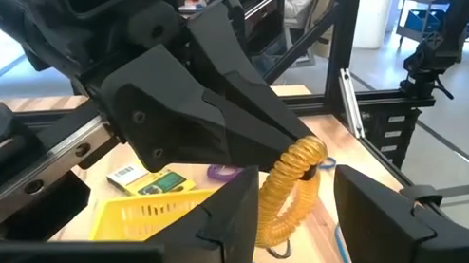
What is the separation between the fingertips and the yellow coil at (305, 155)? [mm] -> 9mm.
